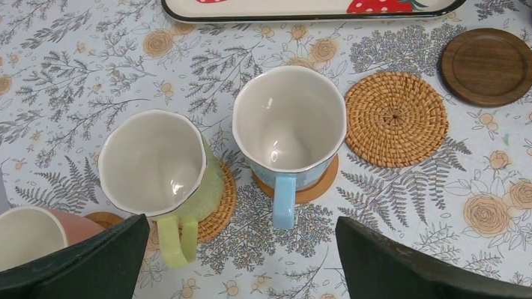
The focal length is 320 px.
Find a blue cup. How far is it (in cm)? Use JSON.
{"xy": [288, 110], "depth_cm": 28.8}
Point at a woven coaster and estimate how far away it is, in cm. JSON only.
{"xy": [396, 112], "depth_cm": 33.4}
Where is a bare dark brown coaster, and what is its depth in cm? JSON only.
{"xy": [487, 61], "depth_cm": 33.1}
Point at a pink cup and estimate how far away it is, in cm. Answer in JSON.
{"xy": [32, 231], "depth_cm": 27.9}
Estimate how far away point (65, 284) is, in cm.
8.3
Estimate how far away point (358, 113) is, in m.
0.340
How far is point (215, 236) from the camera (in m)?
0.338
